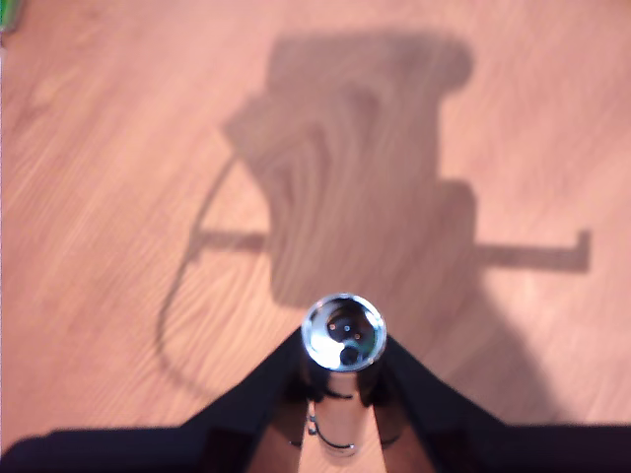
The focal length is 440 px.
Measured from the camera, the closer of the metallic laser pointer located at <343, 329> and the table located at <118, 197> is the metallic laser pointer.
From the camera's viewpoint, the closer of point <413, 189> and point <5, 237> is point <413, 189>.
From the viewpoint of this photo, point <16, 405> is 0.288 meters away.
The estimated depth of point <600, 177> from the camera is 0.191 meters.
